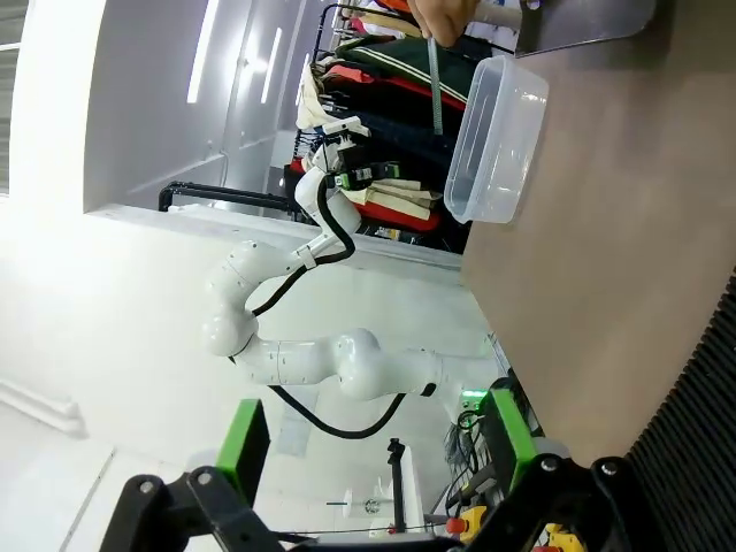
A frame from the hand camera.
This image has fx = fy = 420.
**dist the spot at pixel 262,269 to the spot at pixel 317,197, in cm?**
22.6 cm

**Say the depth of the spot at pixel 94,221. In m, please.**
1.899 m

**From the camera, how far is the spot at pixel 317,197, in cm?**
84.4 cm

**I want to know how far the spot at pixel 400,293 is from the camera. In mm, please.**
2088 mm

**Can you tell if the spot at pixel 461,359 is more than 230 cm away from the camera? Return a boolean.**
false

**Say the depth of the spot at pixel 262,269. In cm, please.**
94.4 cm

